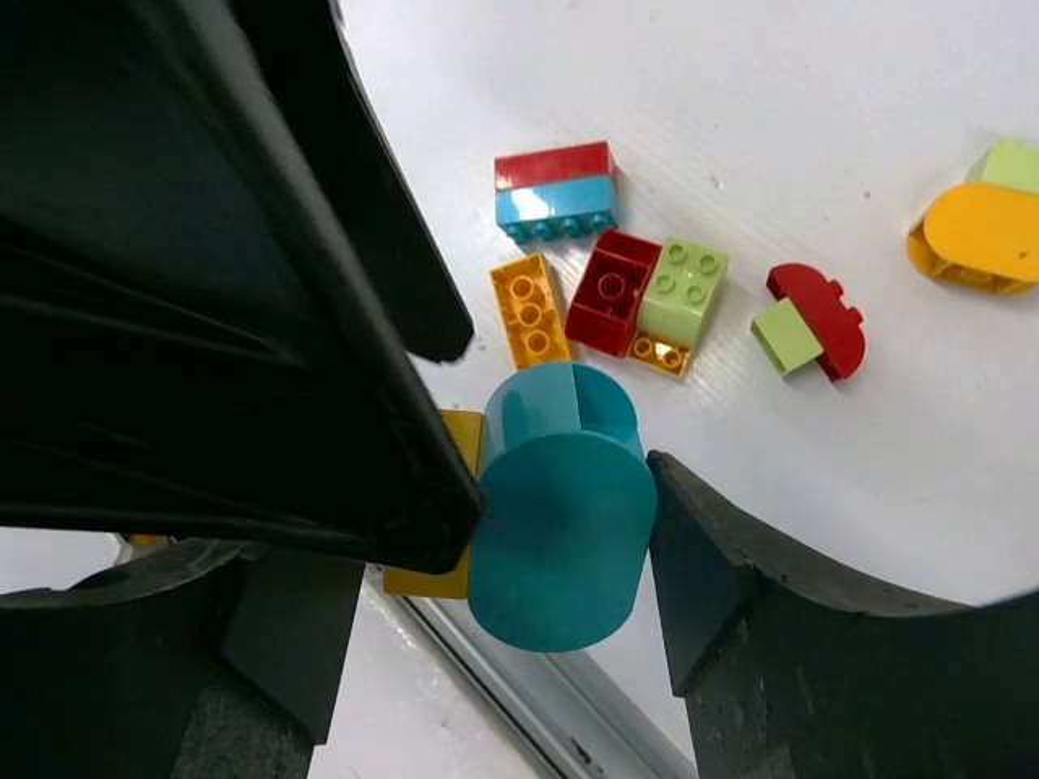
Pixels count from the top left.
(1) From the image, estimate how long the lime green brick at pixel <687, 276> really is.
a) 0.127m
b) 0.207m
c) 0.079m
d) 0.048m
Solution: d
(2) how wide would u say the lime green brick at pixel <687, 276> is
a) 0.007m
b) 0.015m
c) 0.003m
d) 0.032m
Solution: d
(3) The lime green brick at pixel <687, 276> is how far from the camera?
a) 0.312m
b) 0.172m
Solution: a
